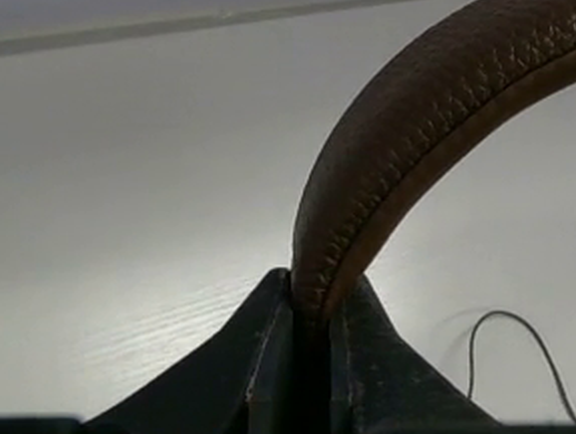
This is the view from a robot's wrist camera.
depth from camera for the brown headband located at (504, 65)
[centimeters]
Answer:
10.8 cm, roughly.
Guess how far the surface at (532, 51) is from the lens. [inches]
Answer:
It's 4.2 in away.
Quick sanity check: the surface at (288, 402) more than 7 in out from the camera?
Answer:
no
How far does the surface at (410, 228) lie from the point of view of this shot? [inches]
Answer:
I'd say 25.8 in.
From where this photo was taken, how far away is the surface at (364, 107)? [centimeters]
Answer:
It's about 12.1 cm away.
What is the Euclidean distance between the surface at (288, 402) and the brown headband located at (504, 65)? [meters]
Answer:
roughly 0.055 m
